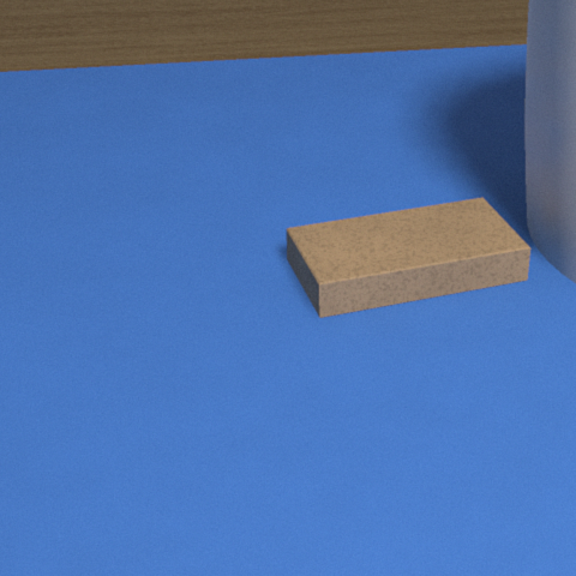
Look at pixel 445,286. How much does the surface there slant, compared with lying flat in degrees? 90
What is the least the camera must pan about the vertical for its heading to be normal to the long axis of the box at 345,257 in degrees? 16
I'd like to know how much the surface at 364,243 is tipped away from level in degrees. 0
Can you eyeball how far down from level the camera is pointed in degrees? 32
